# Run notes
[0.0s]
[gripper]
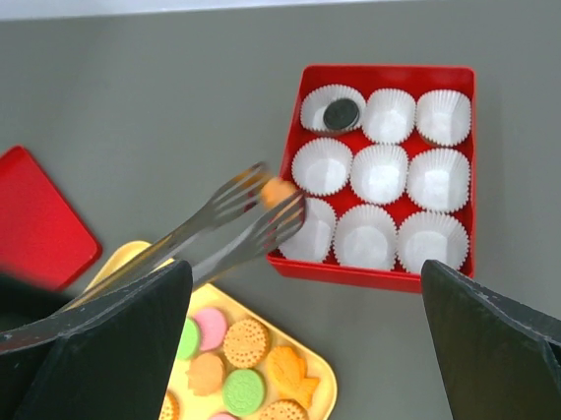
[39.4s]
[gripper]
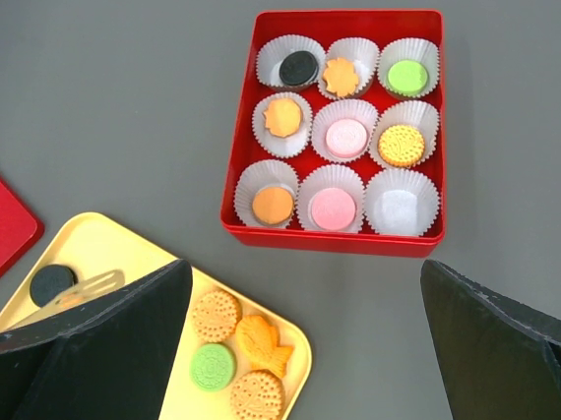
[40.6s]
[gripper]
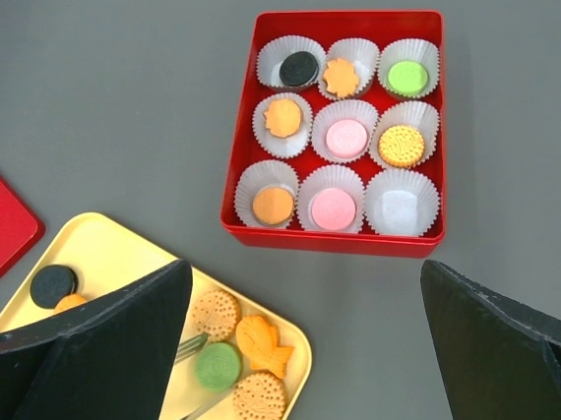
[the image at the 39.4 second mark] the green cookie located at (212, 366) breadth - 4 cm
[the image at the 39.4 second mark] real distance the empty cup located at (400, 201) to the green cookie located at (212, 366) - 24 cm
